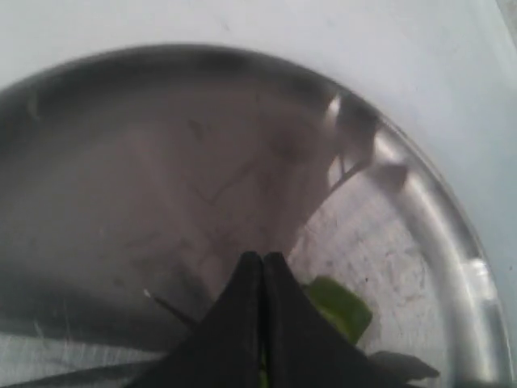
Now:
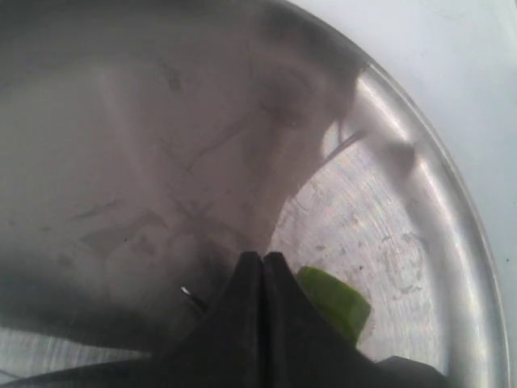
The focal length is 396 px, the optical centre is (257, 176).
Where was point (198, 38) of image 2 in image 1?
[216, 97]
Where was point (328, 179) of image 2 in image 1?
[334, 206]
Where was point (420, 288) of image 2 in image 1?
[423, 296]
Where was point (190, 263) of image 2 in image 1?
[218, 280]
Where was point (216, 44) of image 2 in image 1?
[231, 100]
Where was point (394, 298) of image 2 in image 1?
[399, 305]
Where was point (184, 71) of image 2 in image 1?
[206, 125]
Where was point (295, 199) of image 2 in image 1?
[306, 224]
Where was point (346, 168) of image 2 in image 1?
[350, 196]
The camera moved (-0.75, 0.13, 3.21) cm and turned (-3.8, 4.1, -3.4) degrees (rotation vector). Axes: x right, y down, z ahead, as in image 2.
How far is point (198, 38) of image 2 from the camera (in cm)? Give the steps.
Same point in image 1: (216, 97)
Lens distortion: small
Without the rotation = (216, 97) rotated by (3.8, -4.1, 3.4) degrees = (192, 65)
Disparity in y = 65 - 38 = 27 px
Pixels from centre = 65 - 176 = -111 px
Depth = (focal length × move down - pixels from centre × move ahead) / disparity = (396 × 0.13 - (-111) × 3.21) / 27 = (51.48 - (-356.31)) / 27 = 407.79 / 27 = 15.1 cm
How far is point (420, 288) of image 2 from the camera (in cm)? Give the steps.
Same point in image 1: (423, 296)
Lens distortion: small
Without the rotation = (423, 296) rotated by (3.8, -4.1, 3.4) degrees = (382, 273)
Disparity in x = 382 - 420 = -38 px
Pixels from centre = 382 - 257 = 125 px
Depth = (focal length × move right - pixels from centre × move ahead) / disparity = (396 × (-0.75) - 125 × 3.21) / (-38) = (-297 - 401.25) / (-38) = -698.25 / (-38) = 18.4 cm
